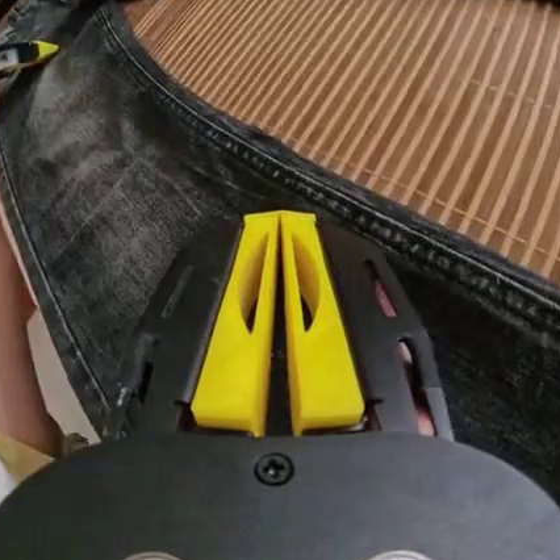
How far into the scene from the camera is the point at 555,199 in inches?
5.97

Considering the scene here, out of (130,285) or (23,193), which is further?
(23,193)

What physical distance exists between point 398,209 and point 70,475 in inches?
6.73

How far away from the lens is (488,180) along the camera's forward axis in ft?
0.555

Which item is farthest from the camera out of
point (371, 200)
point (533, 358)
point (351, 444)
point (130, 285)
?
point (130, 285)

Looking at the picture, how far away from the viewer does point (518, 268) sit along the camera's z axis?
0.479 ft

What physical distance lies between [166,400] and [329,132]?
19.3 cm

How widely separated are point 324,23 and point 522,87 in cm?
16.0

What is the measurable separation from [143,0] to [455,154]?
0.426 meters

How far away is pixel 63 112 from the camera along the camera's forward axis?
0.341 meters

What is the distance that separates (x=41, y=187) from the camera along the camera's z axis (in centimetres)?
32.2

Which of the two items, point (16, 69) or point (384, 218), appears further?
point (16, 69)

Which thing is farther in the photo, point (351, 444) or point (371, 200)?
point (371, 200)

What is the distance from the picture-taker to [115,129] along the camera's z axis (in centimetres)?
29.2

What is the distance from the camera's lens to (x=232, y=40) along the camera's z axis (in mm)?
274

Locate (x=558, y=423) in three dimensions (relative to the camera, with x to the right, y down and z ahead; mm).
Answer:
(115, 70, 131)

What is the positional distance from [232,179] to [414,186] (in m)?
0.113

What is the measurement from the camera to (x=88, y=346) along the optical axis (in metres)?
0.236

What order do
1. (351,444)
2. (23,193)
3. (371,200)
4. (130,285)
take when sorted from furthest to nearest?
(23,193), (130,285), (371,200), (351,444)

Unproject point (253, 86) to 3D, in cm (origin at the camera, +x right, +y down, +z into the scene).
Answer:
(-2.1, -14.4, 25.2)

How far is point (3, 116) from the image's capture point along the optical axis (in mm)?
406

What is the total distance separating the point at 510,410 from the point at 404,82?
0.631 ft

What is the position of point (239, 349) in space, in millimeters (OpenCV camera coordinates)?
(-8, 14, 77)
